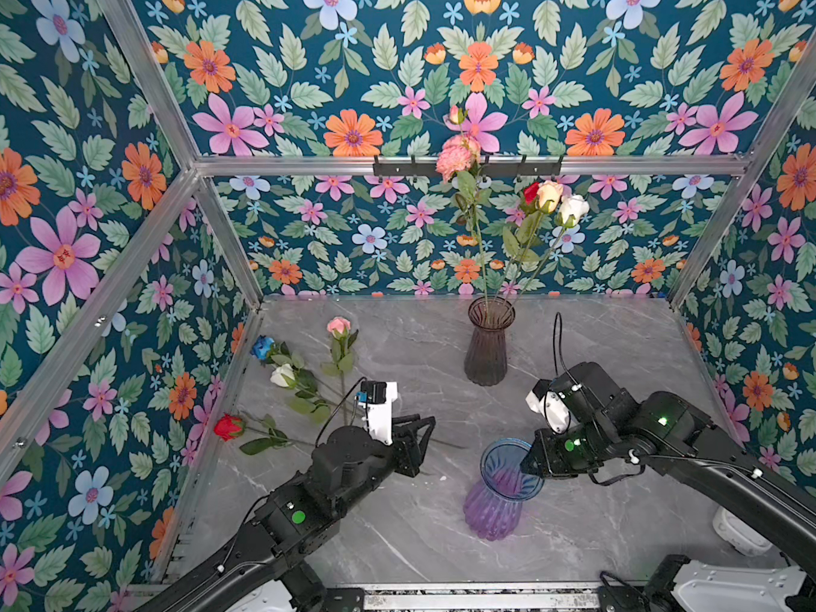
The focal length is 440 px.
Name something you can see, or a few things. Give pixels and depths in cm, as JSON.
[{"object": "blue rose stem", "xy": [264, 348], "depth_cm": 105.8}, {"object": "small pink rose stem", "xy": [341, 363], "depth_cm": 106.6}]
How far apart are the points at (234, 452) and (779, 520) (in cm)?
93.1
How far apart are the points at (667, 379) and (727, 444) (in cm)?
64.3
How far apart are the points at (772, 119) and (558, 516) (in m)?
0.89
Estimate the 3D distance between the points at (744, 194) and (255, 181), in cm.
109.1
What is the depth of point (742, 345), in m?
1.00
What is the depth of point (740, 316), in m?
1.01
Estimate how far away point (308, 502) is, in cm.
55.6
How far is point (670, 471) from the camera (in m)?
0.48
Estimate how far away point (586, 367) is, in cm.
55.4
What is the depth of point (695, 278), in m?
1.18
